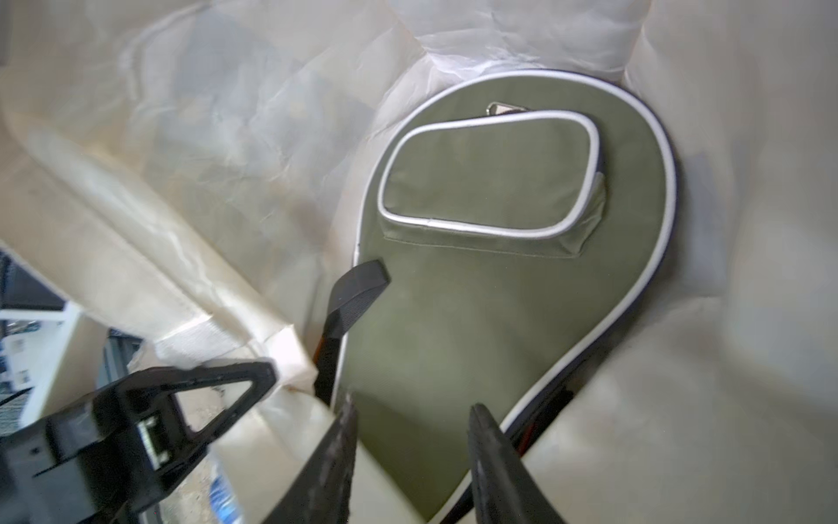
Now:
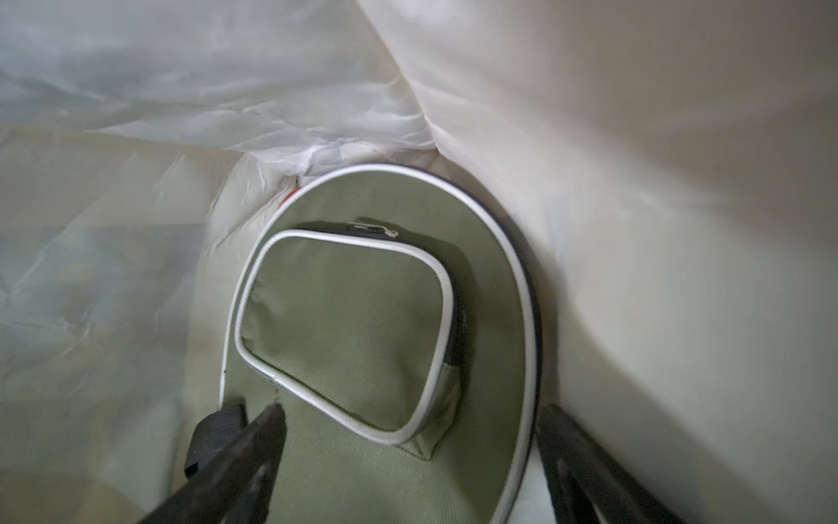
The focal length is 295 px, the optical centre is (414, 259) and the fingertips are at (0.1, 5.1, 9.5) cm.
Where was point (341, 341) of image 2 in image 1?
[490, 185]
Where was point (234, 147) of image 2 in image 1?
[426, 39]
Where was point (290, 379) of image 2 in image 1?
[441, 221]
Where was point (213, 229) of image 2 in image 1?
[377, 119]
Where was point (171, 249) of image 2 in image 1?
[349, 124]
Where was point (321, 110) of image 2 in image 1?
[536, 7]
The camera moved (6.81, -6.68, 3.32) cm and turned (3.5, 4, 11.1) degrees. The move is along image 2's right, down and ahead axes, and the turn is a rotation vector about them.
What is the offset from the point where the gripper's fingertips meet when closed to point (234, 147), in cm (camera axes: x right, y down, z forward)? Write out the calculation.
Match in image 1: (426, 39)
Lens distortion: small
Without the rotation = (426, 39) rotated by (-3.5, -4, -11.1) degrees = (366, 69)
Shift in x = 366 - 234 = 132 px
Pixels from centre = 366 - 414 = -48 px
Depth = (focal length · move right - pixels from centre · move ahead) / shift = (295 · 6.81 - (-48) · 3.32) / 132 = (2008.95 - (-159.36)) / 132 = 2168.31 / 132 = 16.4 cm
Right of the camera ≈ -10.0 cm
Down from the camera ≈ -5.8 cm
Offset = (right, down, depth) - fingertips = (-10.0, -5.8, 16.4) - (0.1, 5.1, 9.5) = (-10.1, -10.9, 6.9) cm
Between the fingers? no
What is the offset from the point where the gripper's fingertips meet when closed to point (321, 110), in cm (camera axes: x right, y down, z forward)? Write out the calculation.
Match in image 1: (536, 7)
Lens distortion: small
Without the rotation = (536, 7) rotated by (-3.5, -4, -11.1) degrees = (462, 26)
Shift in x = 462 - 321 = 141 px
Pixels from centre = 462 - 414 = 48 px
Depth = (focal length · move right - pixels from centre · move ahead) / shift = (295 · 6.81 - 48 · 3.32) / 141 = (2008.95 - 159.36) / 141 = 1849.59 / 141 = 13.1 cm
Right of the camera ≈ -4.1 cm
Down from the camera ≈ -6.2 cm
Offset = (right, down, depth) - fingertips = (-4.1, -6.2, 13.1) - (0.1, 5.1, 9.5) = (-4.2, -11.3, 3.6) cm
Between the fingers? no
